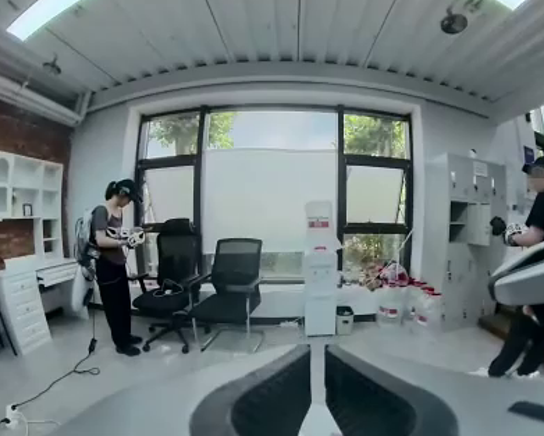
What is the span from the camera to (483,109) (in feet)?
5.88

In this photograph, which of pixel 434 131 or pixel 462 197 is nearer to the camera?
pixel 462 197

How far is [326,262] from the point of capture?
6.000 feet

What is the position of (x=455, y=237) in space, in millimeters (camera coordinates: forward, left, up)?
(1612, -1836, -158)

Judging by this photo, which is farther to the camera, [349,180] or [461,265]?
[349,180]

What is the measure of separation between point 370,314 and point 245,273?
1452 mm

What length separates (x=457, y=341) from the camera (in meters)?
1.29

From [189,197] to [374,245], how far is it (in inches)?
94.09

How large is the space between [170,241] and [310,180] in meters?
1.71

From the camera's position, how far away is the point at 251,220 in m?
2.53

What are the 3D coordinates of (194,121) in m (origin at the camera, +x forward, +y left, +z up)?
(2.666, 1.039, 1.254)

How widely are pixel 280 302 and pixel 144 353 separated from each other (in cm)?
142.1

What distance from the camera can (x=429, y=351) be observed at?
1271mm

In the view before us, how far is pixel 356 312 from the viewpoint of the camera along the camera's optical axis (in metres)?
2.03

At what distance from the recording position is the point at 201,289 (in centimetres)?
230.5

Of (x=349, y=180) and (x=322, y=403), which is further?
(x=349, y=180)

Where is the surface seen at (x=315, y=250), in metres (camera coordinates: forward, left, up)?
(1.902, -0.397, -0.298)

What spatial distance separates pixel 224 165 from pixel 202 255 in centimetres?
113.3

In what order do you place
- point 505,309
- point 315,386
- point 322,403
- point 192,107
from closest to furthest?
point 322,403
point 315,386
point 505,309
point 192,107

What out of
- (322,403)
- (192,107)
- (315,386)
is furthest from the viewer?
(192,107)

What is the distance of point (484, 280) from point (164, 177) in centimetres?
401.6

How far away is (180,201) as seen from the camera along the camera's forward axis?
2677 mm

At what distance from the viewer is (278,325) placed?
83.17 inches
